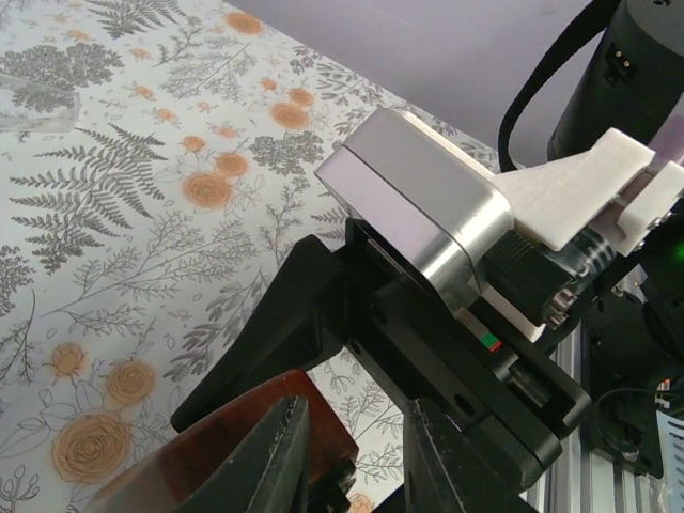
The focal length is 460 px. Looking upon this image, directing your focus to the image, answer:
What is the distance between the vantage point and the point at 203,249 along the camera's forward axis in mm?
361

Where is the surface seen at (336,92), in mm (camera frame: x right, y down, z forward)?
(-7, -196, 552)

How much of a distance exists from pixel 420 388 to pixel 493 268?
0.088 metres

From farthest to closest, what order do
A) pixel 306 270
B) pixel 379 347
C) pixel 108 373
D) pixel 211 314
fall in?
pixel 211 314
pixel 108 373
pixel 379 347
pixel 306 270

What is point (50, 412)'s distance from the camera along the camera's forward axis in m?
0.264

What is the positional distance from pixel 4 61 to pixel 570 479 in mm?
583

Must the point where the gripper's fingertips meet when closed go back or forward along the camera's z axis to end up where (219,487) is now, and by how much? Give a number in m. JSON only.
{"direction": "back", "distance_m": 0.036}

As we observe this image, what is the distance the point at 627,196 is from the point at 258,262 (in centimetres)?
30.0

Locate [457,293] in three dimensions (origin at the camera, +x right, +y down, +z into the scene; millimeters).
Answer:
(26, 8, 104)

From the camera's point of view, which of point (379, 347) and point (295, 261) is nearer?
point (295, 261)

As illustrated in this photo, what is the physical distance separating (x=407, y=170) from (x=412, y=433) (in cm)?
5.4

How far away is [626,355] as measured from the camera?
391 millimetres

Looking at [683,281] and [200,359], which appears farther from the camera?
[200,359]

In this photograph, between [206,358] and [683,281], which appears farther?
[206,358]

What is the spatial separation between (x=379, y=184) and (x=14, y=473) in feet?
0.858

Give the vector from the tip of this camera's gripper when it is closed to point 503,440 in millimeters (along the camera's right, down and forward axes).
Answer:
(41, 16, 30)

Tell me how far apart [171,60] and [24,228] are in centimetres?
24.9

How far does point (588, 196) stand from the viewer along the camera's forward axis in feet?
0.315

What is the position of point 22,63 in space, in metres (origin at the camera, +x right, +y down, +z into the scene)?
(-0.284, -0.172, 0.412)

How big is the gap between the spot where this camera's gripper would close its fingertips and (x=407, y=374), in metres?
0.086

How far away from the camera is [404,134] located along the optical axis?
104mm

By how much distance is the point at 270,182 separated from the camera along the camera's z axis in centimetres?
42.8

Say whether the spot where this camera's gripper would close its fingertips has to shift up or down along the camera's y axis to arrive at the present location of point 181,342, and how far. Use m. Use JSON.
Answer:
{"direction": "down", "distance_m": 0.024}

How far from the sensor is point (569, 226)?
0.302ft

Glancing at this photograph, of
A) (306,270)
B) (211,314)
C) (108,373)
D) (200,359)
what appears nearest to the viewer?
(306,270)

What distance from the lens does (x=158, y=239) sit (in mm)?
353

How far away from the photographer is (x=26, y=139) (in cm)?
36.5
